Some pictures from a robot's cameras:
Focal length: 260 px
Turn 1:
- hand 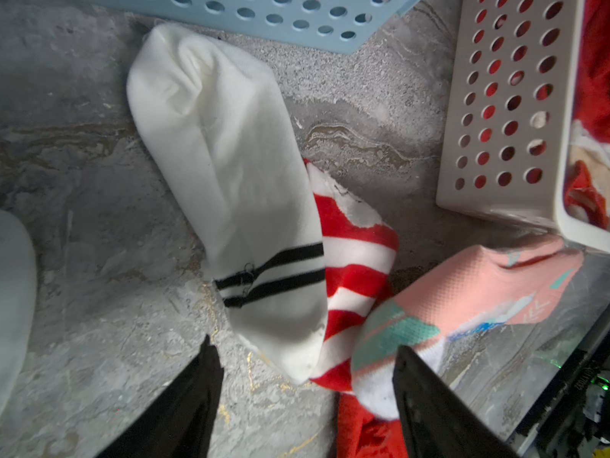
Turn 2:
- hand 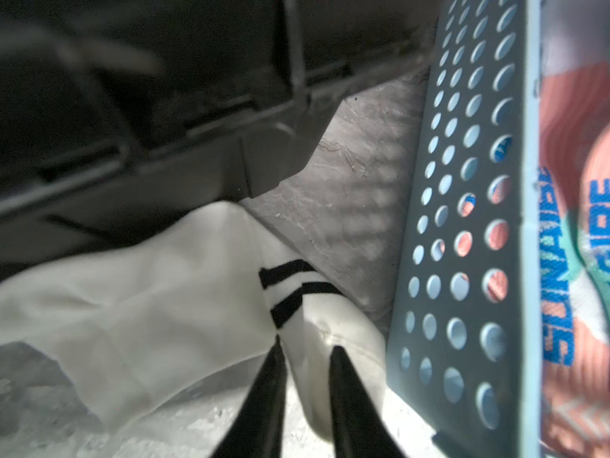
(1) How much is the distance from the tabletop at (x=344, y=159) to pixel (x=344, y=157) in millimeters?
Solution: 1 millimetre
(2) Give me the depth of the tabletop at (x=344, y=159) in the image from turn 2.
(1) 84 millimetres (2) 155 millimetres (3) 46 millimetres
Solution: 2
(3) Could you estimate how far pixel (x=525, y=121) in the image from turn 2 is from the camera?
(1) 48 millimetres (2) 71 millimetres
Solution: 2
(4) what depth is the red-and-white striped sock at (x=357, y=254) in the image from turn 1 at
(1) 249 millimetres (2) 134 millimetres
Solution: 2
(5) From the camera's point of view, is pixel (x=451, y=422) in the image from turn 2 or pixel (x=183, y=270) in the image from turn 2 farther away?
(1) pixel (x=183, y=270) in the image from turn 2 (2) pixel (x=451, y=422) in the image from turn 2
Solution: 1
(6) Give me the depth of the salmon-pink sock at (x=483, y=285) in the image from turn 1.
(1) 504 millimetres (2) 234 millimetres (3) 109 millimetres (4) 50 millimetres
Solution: 3
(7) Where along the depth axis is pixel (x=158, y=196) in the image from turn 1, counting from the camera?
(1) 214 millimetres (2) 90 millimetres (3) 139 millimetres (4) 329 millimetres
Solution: 3
